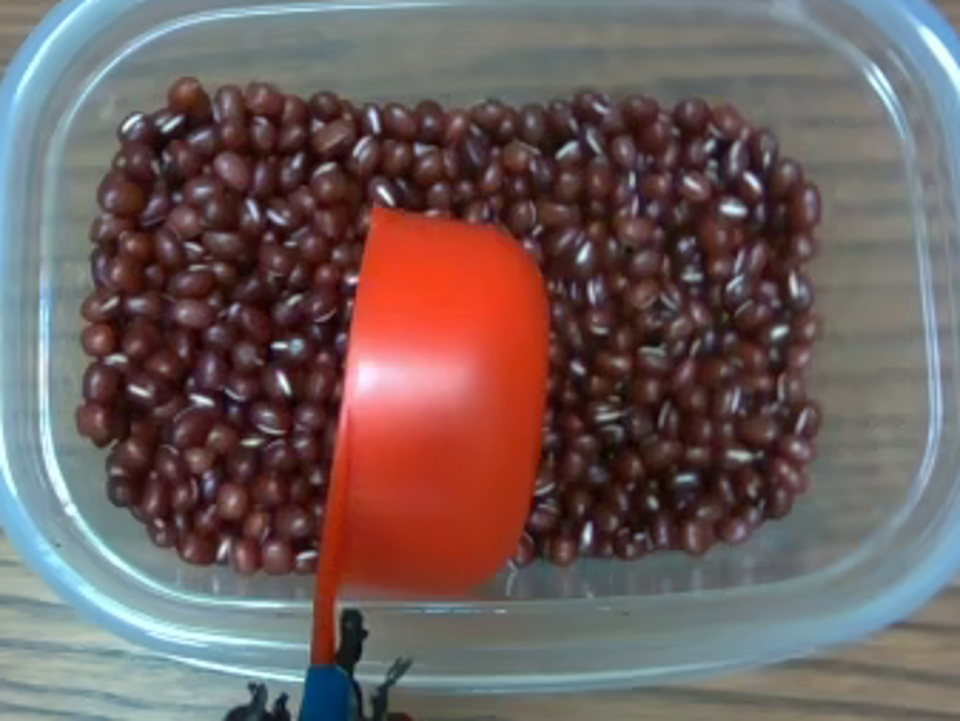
Prompt: Looking at the orange scoop, how wide is it (centimeters)?
Response: 2.9 centimetres

Prompt: Which lies at the greater depth: the orange scoop or the bowl near (317,12)?
Response: The bowl

Prompt: What would a ruler say the orange scoop is, lengthwise (centimeters)?
Response: 5.5 centimetres

